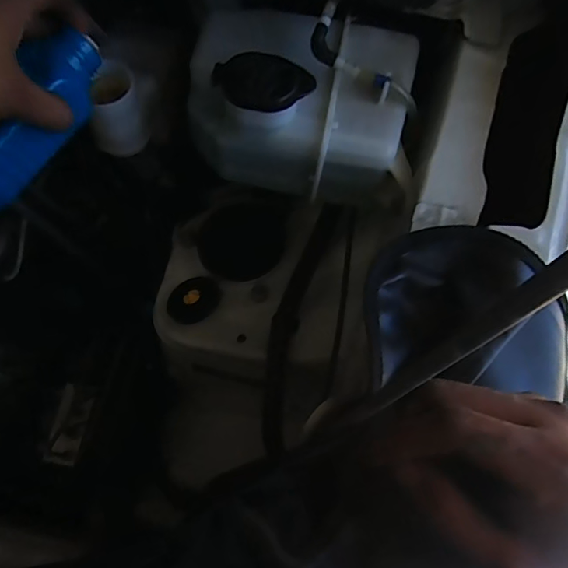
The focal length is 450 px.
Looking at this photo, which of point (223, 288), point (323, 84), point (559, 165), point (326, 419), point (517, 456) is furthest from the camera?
point (223, 288)

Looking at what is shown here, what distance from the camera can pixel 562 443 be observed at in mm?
190

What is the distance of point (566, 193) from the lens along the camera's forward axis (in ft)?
1.00

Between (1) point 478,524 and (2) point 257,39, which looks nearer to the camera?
(1) point 478,524

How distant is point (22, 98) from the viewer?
0.867ft

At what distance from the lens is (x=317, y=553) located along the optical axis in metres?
0.24

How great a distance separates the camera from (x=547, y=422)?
19.9 centimetres

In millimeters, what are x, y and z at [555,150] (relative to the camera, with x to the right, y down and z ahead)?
(169, -82, 302)

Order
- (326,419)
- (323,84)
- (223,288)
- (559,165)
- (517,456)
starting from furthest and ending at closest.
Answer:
1. (223,288)
2. (323,84)
3. (559,165)
4. (326,419)
5. (517,456)

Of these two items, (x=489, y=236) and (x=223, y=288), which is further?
(x=223, y=288)

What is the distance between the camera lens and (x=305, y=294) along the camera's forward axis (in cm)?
43.2

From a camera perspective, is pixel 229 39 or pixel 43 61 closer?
pixel 43 61

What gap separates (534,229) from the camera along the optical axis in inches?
12.08

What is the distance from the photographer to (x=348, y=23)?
0.38 meters

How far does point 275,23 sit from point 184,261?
23.5 cm

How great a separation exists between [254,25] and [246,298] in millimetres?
232

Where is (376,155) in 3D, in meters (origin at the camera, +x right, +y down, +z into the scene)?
(0.065, -0.090, 0.339)

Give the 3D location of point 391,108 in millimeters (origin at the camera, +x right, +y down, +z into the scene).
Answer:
(77, -125, 346)

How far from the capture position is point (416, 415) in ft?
0.69

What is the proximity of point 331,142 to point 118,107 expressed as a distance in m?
0.18

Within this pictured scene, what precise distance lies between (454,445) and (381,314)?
120 mm

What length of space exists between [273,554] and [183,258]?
1.070 ft
